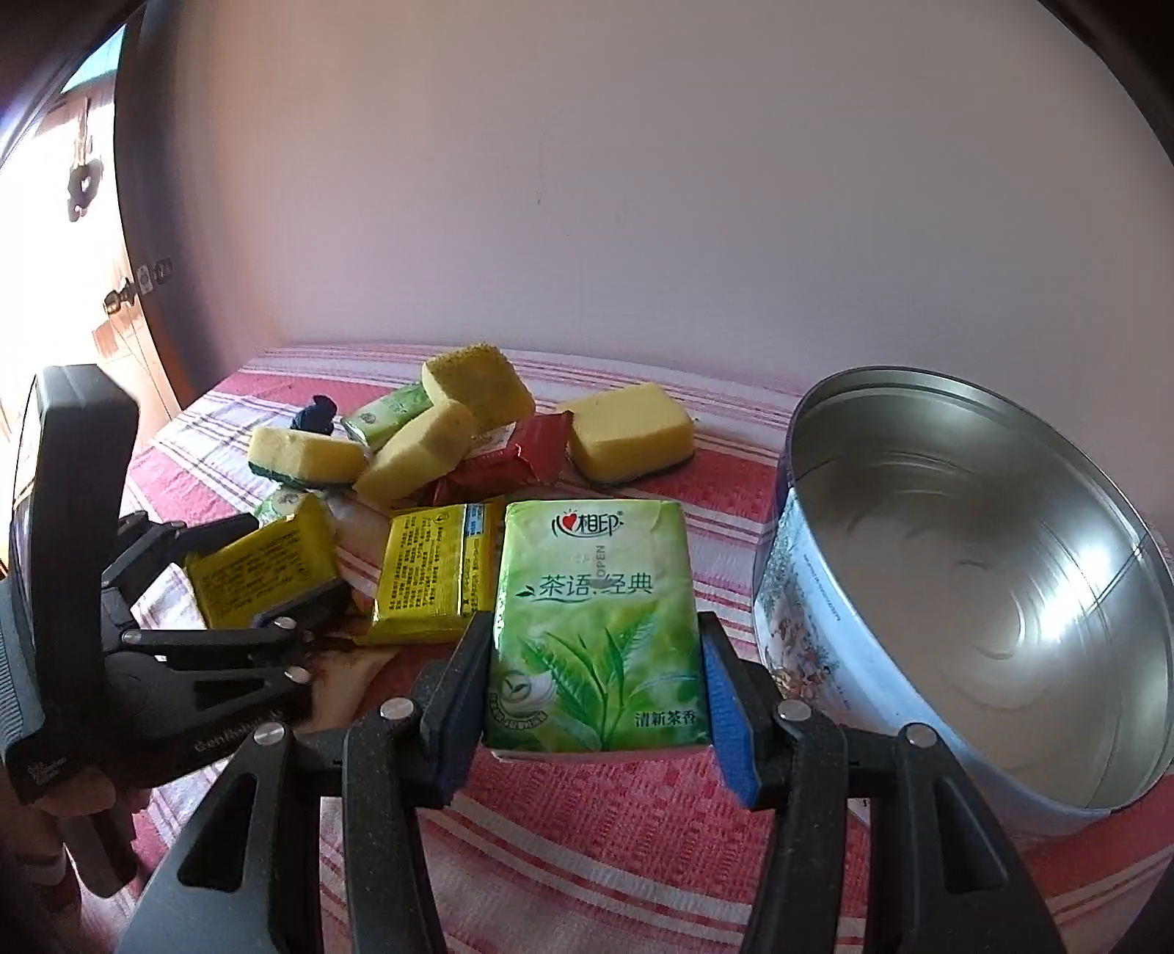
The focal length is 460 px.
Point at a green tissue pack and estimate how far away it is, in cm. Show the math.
Location: (596, 643)
Edge pixels: (493, 628), (697, 628)
Apparent size = 697 - 493 = 204 px
Real size ≈ 5.0 cm
Distance = focal length · real size / apparent size = 460 · 5.0 / 204 = 11.3 cm
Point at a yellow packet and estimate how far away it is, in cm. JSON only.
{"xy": [438, 577], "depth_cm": 18.6}
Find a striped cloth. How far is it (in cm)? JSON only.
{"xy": [633, 856], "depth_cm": 11.9}
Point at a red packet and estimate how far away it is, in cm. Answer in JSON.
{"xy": [519, 455], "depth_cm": 22.6}
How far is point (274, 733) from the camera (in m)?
0.061
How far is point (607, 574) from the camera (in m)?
0.113
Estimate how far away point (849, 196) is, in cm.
25.9
